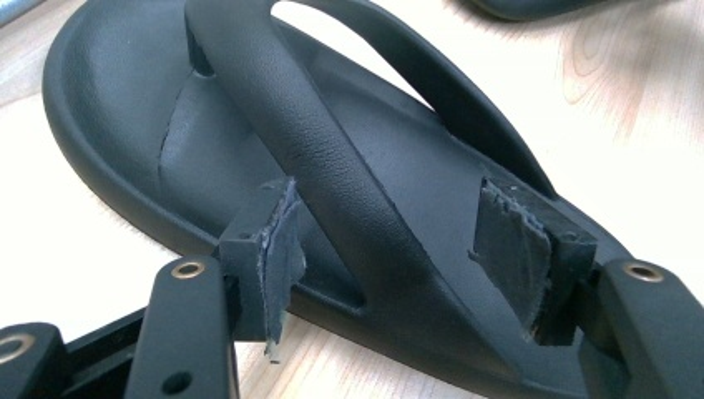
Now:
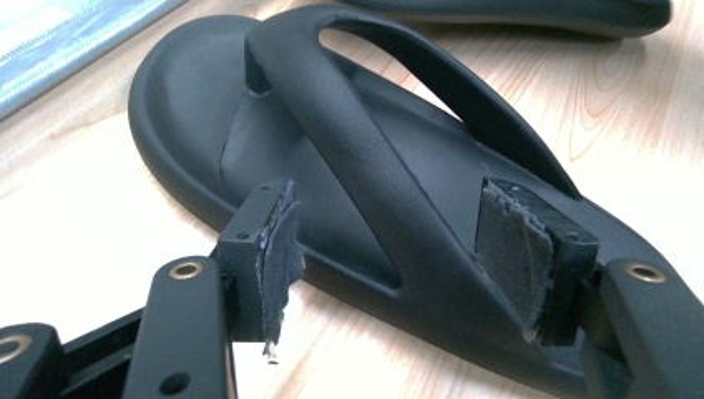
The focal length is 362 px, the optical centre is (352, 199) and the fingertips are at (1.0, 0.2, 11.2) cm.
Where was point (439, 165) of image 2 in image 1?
[410, 161]
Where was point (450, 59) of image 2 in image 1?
[425, 43]
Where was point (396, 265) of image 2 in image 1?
[358, 281]
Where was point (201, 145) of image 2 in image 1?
[136, 137]
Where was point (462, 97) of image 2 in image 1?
[437, 86]
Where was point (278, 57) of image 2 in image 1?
[221, 38]
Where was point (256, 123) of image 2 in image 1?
[203, 111]
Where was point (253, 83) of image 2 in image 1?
[197, 64]
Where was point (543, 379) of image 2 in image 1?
[515, 395]
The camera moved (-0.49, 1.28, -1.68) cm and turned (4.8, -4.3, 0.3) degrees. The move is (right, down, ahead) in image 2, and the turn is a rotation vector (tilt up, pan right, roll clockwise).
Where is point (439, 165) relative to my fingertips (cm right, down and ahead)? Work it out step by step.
Same point in image 1: (410, 161)
Lens distortion: small
Without the rotation = (410, 161) rotated by (-4.8, 4.3, -0.3) degrees = (438, 191)
Parallax in y = 191 − 165 = 26 px
Pixels from centre = 191 − 199 = -8 px
Depth = (focal length × move down − pixels from centre × move ahead) ÷ parallax = (362 × 1.28 − (-8) × (-1.68)) ÷ 26 = (463.36 − 13.44) ÷ 26 = 449.92 ÷ 26 = 17.3 cm
Right of the camera = (x − centre x) × depth ÷ focal length = (439 − 352) × 17.3 ÷ 362 = 4.2 cm
Down from the camera = (y − centre y) × depth ÷ focal length = (165 − 199) × 17.3 ÷ 362 = -1.6 cm
From the fingertips = (right, down, depth) − fingertips = (4.2, -1.6, 17.3) − (1.0, 0.2, 11.2) = (3.2, -1.8, 6.1) cm
Between the fingers? no
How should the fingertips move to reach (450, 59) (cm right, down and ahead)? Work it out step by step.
Same point in image 1: (425, 43)
Lens distortion: small
Without the rotation = (425, 43) rotated by (-4.8, 4.3, -0.3) degrees = (450, 75)
Parallax in y = 75 − 59 = 16 px
Pixels from centre = 75 − 199 = -124 px
Depth = (focal length × move down − pixels from centre × move ahead) ÷ parallax = (362 × 1.28 − (-124) × (-1.68)) ÷ 16 = (463.36 − 208.32) ÷ 16 = 255.04 ÷ 16 = 15.9 cm
Right of the camera = (x − centre x) × depth ÷ focal length = (450 − 352) × 15.9 ÷ 362 = 4.3 cm
Down from the camera = (y − centre y) × depth ÷ focal length = (59 − 199) × 15.9 ÷ 362 = -6.1 cm
From the fingertips = (right, down, depth) − fingertips = (4.3, -6.1, 15.9) − (1.0, 0.2, 11.2) = (3.3, -6.3, 4.7) cm
Between the fingers? no
